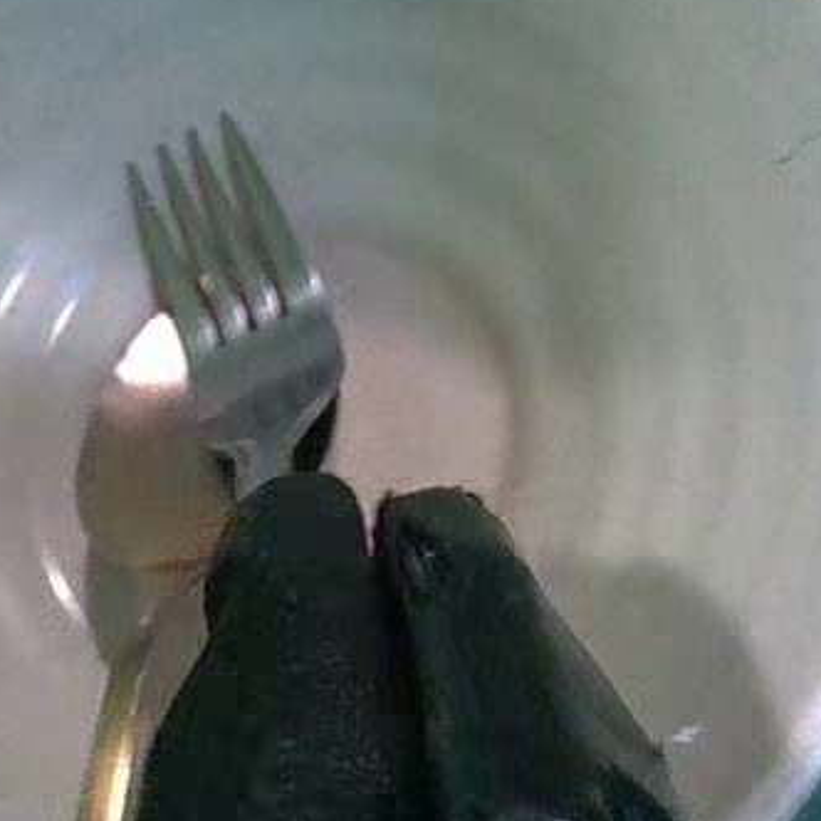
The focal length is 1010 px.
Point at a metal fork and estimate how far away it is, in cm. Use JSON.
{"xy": [236, 283], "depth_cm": 17.1}
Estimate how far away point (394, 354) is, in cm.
16.2
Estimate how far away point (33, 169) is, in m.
0.170
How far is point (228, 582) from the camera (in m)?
0.079
